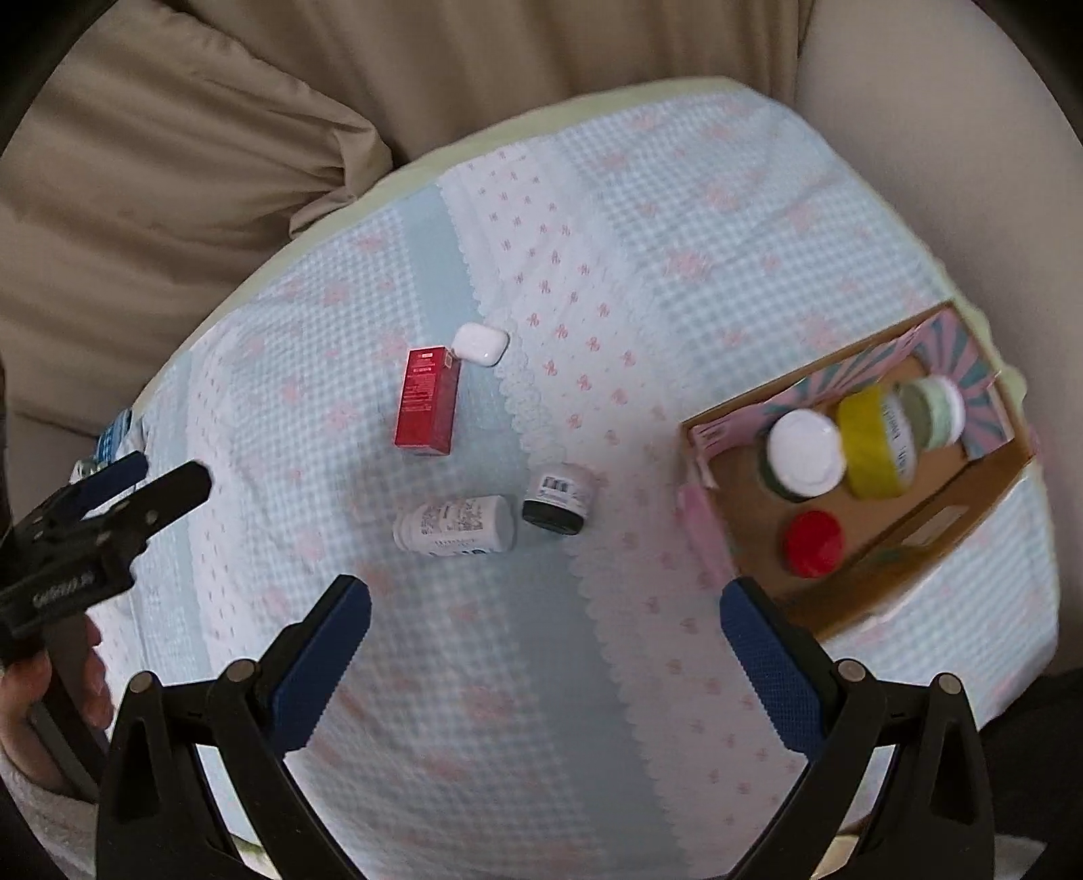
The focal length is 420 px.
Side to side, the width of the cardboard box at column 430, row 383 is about 5 centimetres.
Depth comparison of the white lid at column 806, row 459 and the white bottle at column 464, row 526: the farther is the white bottle.
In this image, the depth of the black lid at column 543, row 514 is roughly 32 centimetres.
